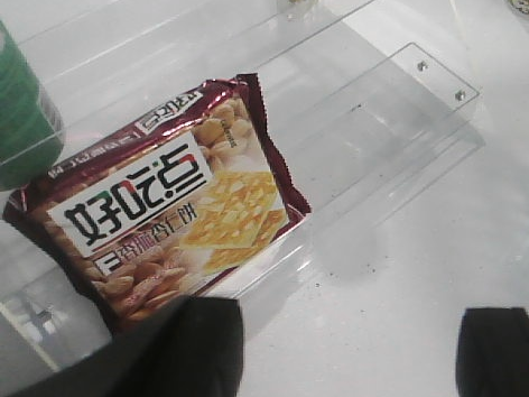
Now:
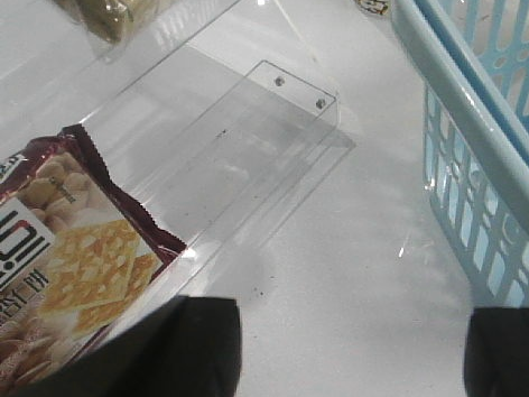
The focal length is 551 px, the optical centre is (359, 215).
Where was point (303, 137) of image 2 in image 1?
[434, 126]
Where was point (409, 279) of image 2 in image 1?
[522, 289]
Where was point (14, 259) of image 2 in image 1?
[174, 189]
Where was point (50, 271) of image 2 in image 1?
[200, 207]
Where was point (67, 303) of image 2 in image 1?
[205, 240]
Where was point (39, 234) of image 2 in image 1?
[200, 171]
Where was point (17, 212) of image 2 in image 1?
[187, 146]
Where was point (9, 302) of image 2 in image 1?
[161, 228]
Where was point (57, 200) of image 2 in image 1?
[222, 142]
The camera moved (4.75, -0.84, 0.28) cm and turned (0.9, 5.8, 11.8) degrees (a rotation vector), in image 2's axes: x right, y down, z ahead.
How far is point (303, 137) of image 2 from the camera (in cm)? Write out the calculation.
In image 1: (434, 126)
Lens distortion: small
Corrected for the turn = (434, 126) rotated by (-0.9, -5.8, -11.8) degrees = (359, 128)
Disparity in x = 359 - 303 = 56 px
Pixels from centre = 359 - 359 = 0 px
Depth = (focal length * move right - pixels from centre * move ahead) / disparity = (551 * 4.75 - 0 * 0.28) / 56 = (2617.25 - 0) / 56 = 2617.25 / 56 = 46.7 cm
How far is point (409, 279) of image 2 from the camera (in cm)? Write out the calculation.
In image 1: (522, 289)
Lens distortion: small
Corrected for the turn = (522, 289) rotated by (-0.9, -5.8, -11.8) degrees = (476, 267)
Disparity in x = 476 - 409 = 67 px
Pixels from centre = 476 - 359 = 117 px
Depth = (focal length * move right - pixels from centre * move ahead) / disparity = (551 * 4.75 - 117 * 0.28) / 67 = (2617.25 - 32.76) / 67 = 2584.49 / 67 = 38.6 cm
